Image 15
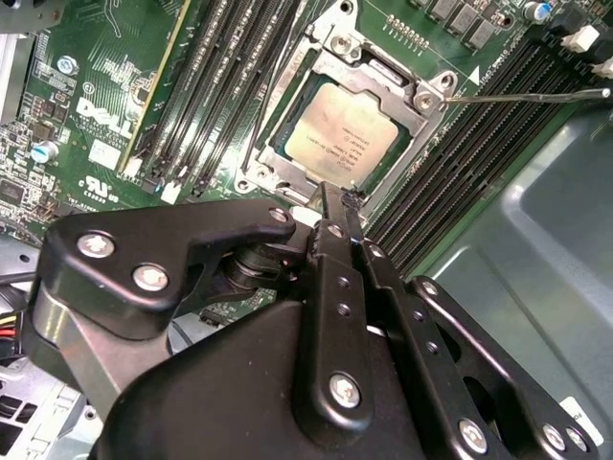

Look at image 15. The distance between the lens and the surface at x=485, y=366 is 9.8 centimetres.
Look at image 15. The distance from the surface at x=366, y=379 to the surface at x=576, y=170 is 16.5 centimetres.
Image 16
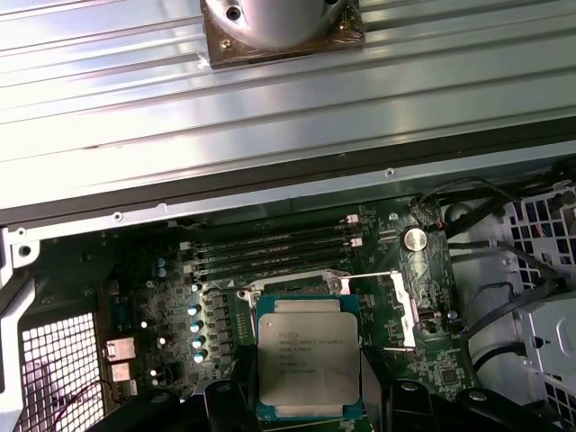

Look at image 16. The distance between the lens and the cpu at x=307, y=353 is 14.7 centimetres.
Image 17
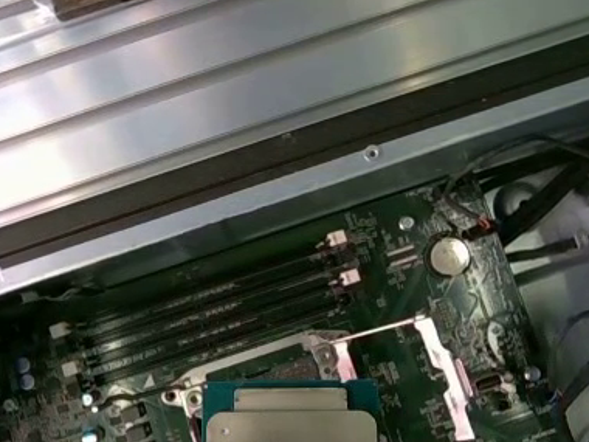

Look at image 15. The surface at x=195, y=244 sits 8.4 centimetres from the camera.
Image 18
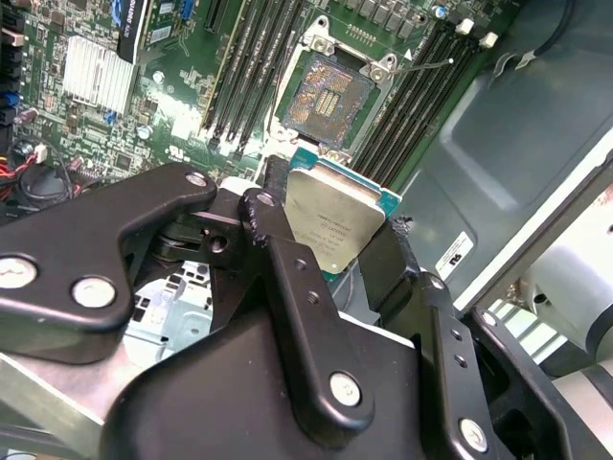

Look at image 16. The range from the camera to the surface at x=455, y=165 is 17.6 centimetres.
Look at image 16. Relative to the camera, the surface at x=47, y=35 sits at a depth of 34.6 centimetres.
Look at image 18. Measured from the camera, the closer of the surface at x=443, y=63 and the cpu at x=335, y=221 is the cpu at x=335, y=221.
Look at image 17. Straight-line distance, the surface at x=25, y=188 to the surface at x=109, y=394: 11.9 centimetres.
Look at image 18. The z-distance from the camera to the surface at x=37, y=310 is 5.3 centimetres.
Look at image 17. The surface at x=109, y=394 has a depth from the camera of 30.9 centimetres.
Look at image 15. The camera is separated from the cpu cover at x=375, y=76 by 16.5 centimetres.
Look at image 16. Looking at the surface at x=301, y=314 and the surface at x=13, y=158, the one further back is the surface at x=13, y=158.
